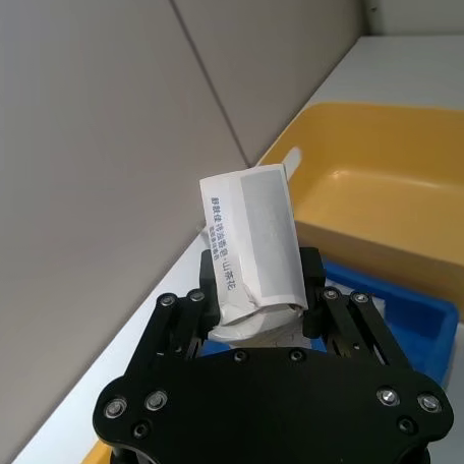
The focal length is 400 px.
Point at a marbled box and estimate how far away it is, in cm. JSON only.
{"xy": [250, 231], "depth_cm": 15.5}
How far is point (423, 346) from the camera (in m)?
0.410
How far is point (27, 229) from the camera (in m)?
0.400
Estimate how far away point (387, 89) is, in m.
0.765
